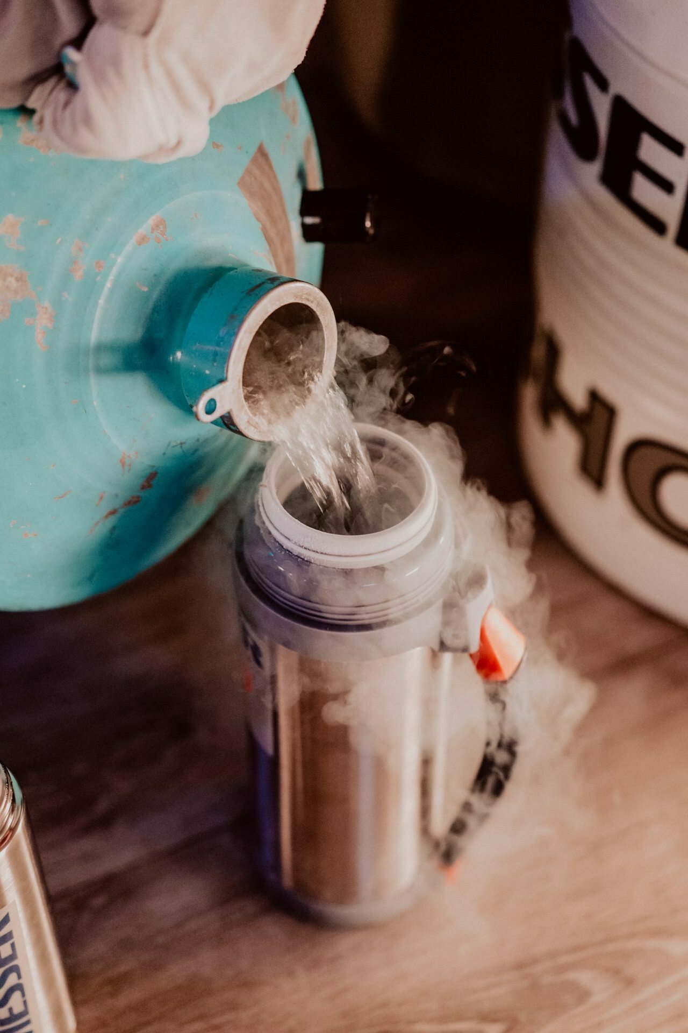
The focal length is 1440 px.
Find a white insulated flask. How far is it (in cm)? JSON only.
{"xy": [364, 690], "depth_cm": 76.6}
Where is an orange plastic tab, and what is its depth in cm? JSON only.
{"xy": [498, 648], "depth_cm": 78.4}
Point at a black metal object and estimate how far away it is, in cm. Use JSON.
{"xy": [338, 216], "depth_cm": 82.8}
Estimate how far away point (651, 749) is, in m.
0.939
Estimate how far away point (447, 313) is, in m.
1.225
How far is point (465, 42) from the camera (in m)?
1.170
